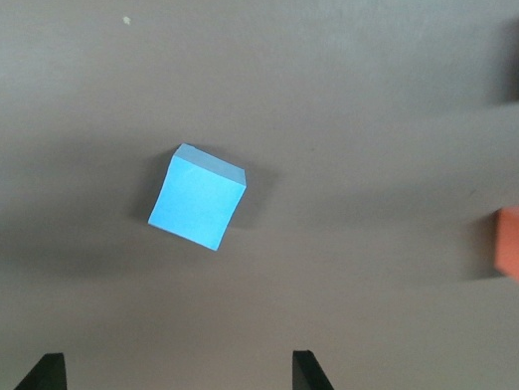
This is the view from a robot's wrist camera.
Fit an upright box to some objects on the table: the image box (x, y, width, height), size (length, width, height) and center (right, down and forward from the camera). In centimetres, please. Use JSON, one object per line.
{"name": "blue cube", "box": [148, 144, 99, 107], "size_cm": [5.7, 5.6, 8.3], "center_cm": [-4.8, -0.6, 31.9]}

